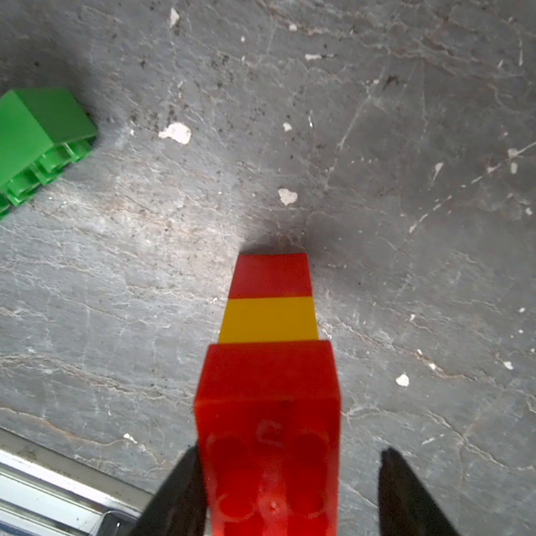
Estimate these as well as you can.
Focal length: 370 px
Which direction along each gripper axis, and how far, to get the fingertips on the long green lego brick? Give it in cm.
To get to the long green lego brick: 10 cm to the left, 6 cm up and 6 cm forward.
